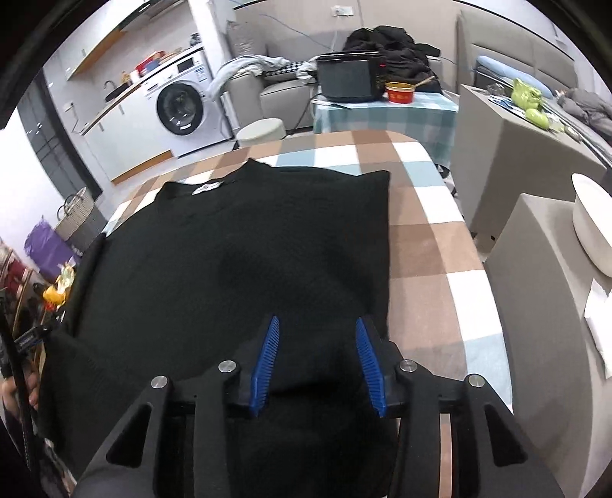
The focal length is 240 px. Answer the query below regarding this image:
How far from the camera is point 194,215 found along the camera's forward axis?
0.286m

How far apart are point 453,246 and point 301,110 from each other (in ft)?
4.621

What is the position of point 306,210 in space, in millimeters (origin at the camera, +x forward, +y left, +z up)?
(231, 10, 53)

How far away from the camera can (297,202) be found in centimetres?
24.1

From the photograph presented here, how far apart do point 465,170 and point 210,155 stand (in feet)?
5.401

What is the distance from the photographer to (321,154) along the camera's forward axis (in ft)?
1.087

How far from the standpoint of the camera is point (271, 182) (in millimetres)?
284

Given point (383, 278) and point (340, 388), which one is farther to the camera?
point (383, 278)

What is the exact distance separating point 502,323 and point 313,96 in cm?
145.5

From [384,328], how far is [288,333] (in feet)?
0.226

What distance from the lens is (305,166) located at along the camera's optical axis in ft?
0.990

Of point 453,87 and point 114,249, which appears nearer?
point 114,249

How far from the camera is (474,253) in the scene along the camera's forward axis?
189 mm

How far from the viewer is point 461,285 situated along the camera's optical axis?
0.571ft

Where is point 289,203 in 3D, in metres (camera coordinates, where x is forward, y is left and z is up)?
(0.242, 0.029, 0.064)

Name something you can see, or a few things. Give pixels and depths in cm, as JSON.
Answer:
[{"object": "white label", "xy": [207, 188], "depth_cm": 33.4}]

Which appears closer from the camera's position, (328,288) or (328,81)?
(328,288)

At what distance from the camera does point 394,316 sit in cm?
17.2
